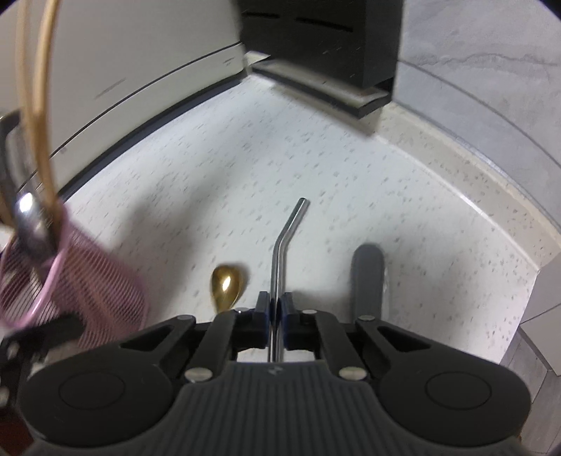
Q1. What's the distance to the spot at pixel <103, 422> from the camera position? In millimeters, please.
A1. 35

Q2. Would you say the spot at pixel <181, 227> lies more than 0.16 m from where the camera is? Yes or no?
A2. yes

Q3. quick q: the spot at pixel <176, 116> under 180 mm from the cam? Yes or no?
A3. no

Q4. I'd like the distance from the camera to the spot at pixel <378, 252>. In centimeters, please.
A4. 17.0

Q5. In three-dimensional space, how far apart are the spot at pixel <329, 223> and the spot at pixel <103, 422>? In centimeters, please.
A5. 18.9

